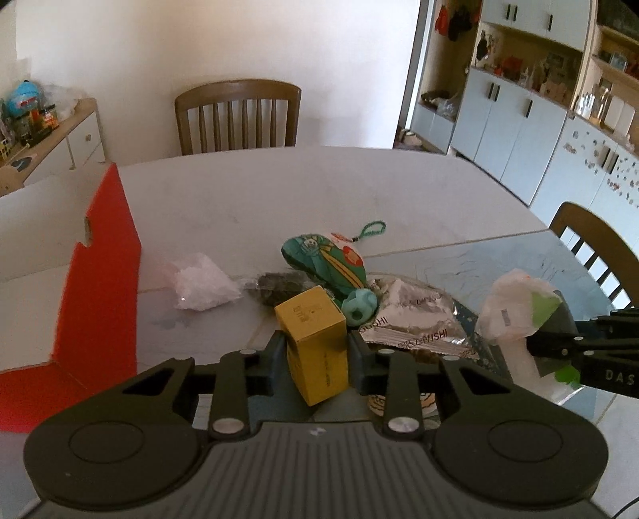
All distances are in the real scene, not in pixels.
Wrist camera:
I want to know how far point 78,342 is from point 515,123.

roughly 95.3 in

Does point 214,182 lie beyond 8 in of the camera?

yes

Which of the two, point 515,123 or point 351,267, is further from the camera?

point 515,123

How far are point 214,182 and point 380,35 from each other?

roughly 41.1 in

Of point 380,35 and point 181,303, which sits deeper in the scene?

point 380,35

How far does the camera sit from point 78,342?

roughly 4.6 in

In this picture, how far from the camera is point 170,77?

roughly 32.0 in

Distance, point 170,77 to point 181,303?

roughly 39.4 in

